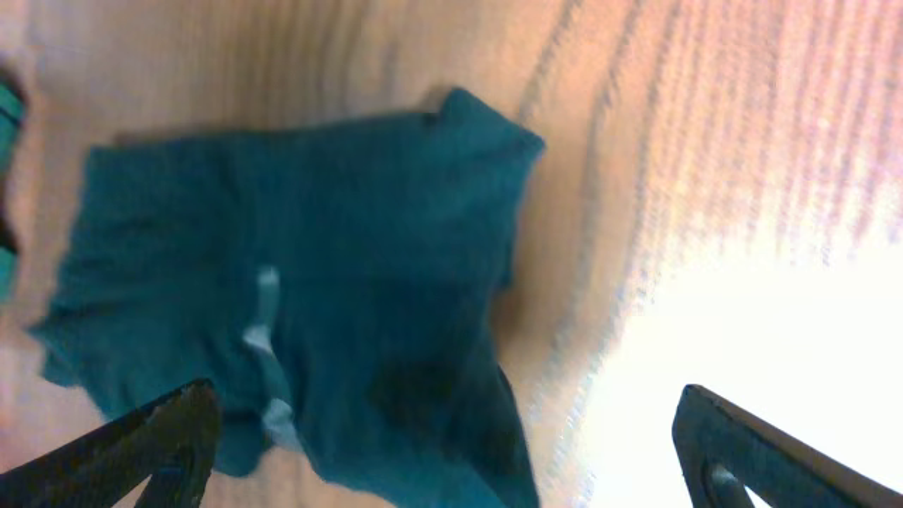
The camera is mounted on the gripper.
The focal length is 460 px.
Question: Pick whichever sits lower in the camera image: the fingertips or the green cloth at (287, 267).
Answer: The fingertips.

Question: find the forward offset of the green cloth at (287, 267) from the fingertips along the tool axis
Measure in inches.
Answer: 2.4 inches.

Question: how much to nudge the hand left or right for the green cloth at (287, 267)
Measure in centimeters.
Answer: 5.3 centimeters to the left.

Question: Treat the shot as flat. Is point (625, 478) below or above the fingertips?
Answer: Below.

